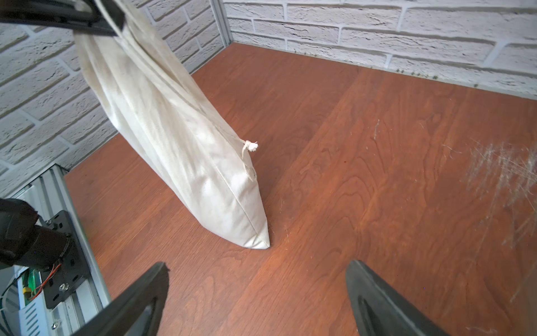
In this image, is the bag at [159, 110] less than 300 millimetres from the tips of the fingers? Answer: Yes.
